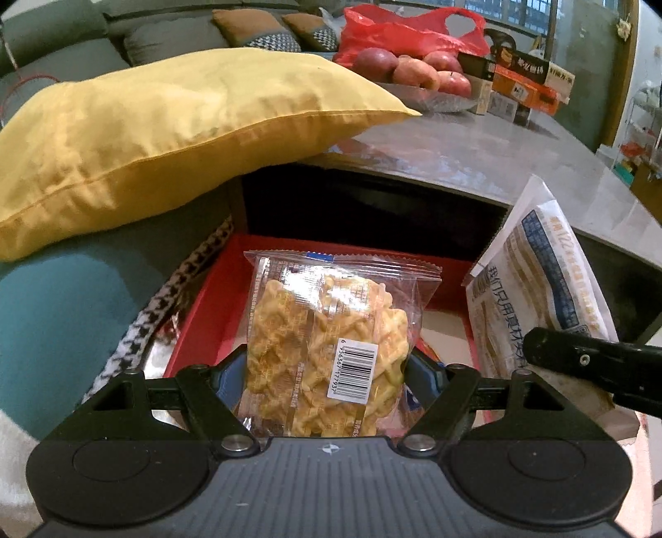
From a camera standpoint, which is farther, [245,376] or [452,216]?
[452,216]

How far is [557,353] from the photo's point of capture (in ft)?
0.35

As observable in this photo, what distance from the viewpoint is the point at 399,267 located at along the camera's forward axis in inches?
5.85

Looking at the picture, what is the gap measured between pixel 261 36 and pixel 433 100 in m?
0.98

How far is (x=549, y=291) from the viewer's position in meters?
0.12

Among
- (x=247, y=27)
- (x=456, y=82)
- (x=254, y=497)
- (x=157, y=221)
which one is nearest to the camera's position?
(x=254, y=497)

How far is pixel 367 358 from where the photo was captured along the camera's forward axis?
0.13m

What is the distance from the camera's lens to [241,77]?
0.21m

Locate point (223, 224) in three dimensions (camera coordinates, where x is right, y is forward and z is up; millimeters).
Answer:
(-125, 346, 65)

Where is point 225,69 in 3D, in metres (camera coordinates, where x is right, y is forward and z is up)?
(-0.103, 0.243, 0.210)

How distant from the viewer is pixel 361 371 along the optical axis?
125 millimetres

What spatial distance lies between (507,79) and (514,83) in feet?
0.07

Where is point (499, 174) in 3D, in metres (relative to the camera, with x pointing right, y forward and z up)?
(0.186, 0.285, 0.115)

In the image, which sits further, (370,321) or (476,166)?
(476,166)

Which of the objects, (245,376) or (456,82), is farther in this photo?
(456,82)

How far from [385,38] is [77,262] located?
65.8 cm

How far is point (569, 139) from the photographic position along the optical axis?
0.53 meters

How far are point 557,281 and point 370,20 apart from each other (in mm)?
727

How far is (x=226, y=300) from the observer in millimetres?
295

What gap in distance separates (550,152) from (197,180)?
534 mm

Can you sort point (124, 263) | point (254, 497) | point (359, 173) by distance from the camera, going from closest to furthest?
point (254, 497)
point (124, 263)
point (359, 173)

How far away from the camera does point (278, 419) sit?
12.3cm

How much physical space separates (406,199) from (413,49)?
0.46m
